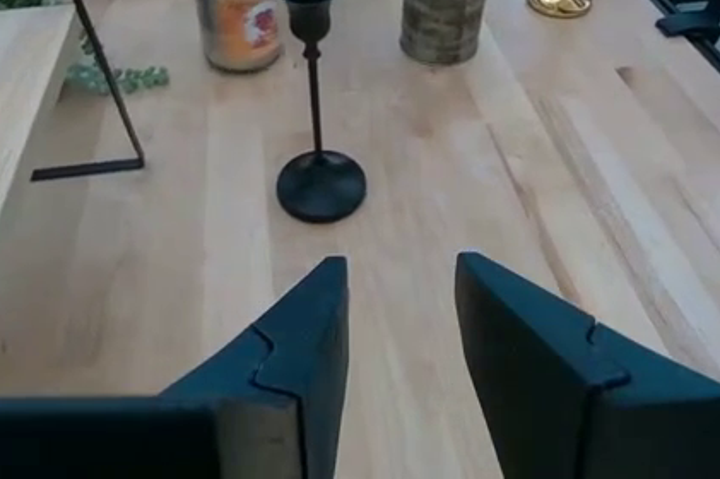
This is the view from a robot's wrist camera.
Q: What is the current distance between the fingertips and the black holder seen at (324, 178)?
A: It's 313 mm.
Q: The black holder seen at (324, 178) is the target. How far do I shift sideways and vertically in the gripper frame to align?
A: Move the gripper 27 mm to the left and 89 mm down.
